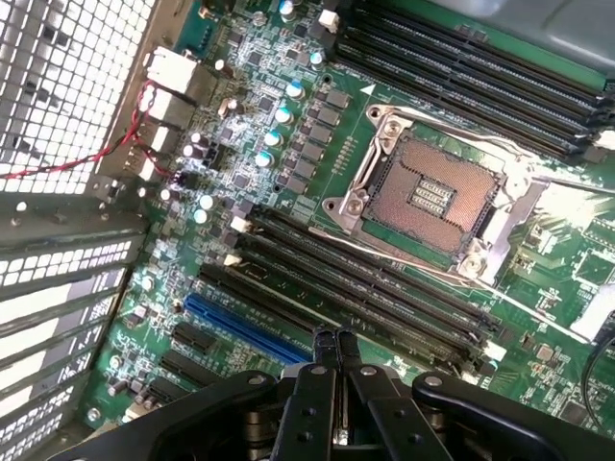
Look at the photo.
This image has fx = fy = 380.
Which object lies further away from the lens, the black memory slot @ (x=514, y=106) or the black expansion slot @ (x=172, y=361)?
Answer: The black expansion slot
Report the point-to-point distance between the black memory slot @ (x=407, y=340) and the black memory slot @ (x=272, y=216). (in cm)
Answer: 10 centimetres
